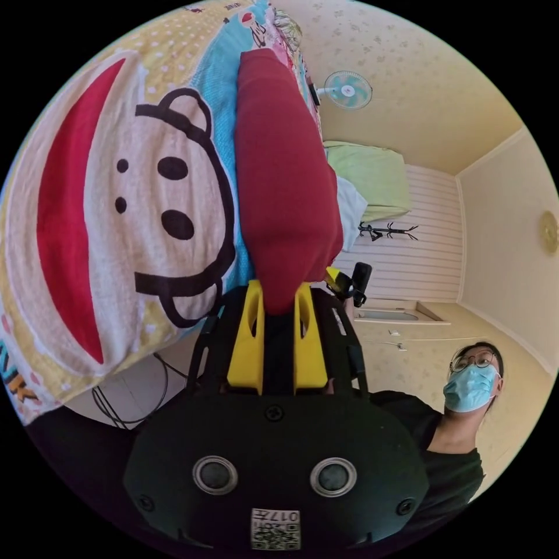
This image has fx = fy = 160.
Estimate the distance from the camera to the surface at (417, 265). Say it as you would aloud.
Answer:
One hundred eighty-two centimetres
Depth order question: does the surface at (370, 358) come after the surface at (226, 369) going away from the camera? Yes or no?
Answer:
Yes
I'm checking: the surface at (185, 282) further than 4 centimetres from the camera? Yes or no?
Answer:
Yes
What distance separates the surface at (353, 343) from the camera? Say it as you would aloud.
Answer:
Eight centimetres
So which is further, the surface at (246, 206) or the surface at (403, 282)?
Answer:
The surface at (403, 282)
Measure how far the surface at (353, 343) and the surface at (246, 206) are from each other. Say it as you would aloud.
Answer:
Twelve centimetres
